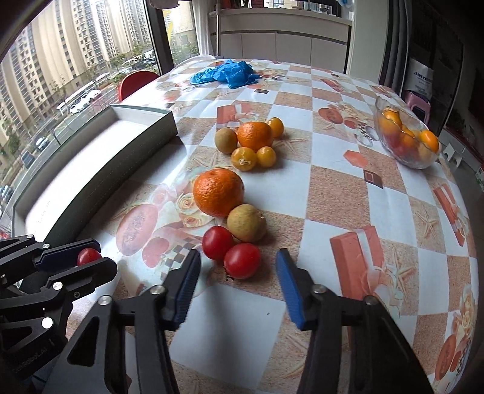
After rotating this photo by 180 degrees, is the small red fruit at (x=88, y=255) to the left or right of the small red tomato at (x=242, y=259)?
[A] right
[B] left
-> A
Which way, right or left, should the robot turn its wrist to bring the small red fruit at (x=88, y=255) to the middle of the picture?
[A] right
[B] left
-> B
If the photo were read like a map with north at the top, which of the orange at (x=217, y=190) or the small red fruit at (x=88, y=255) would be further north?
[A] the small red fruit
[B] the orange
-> B
